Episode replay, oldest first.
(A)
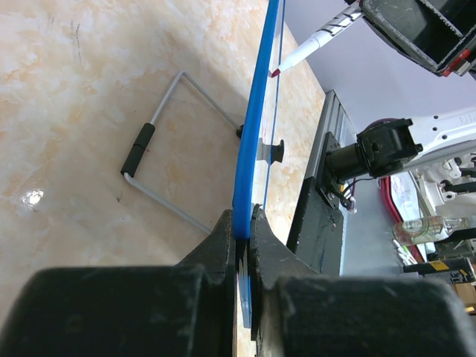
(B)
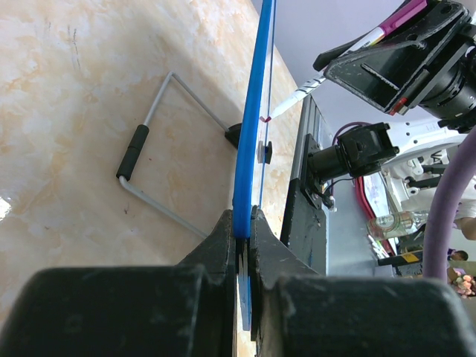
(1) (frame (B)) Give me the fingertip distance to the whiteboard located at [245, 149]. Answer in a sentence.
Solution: The whiteboard located at [245, 149] is 55 mm away.
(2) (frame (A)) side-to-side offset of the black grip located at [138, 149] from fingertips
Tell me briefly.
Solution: Just about 87 mm left.
